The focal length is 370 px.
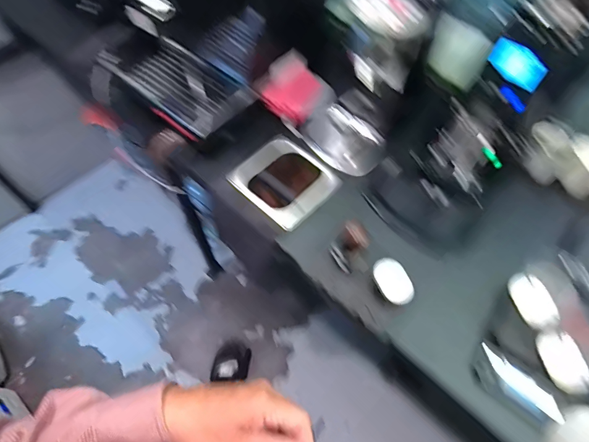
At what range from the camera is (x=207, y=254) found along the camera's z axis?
1.69 meters

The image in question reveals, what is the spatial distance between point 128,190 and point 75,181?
239mm

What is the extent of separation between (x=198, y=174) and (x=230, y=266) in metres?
0.75

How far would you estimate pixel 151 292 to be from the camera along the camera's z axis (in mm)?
1669

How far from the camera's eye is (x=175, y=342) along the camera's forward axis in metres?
1.58

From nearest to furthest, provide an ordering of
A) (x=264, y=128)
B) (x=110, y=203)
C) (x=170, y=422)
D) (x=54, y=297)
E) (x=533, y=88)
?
(x=170, y=422)
(x=533, y=88)
(x=264, y=128)
(x=54, y=297)
(x=110, y=203)

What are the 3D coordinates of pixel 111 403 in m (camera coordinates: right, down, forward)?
(-0.175, 0.175, 0.358)

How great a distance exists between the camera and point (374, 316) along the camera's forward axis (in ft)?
2.22

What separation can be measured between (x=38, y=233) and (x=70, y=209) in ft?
0.56

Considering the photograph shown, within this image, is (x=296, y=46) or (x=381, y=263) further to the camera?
(x=296, y=46)

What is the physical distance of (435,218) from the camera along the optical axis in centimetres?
79.2

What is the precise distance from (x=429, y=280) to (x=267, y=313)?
42.30 inches

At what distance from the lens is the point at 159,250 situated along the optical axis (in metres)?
1.80

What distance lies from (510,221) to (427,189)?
0.563 ft

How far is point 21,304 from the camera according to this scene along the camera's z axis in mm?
1573

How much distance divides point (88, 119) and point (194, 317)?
0.96m

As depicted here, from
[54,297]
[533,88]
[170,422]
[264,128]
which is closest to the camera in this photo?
[170,422]

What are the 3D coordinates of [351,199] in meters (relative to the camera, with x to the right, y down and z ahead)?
(0.119, -0.045, 0.783)

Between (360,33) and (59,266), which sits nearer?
(360,33)

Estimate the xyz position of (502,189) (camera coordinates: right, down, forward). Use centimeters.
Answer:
(43.3, -6.5, 77.8)

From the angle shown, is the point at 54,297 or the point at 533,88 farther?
the point at 54,297

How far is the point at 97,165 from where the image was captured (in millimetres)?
1826

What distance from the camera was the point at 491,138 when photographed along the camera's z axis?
0.65 metres
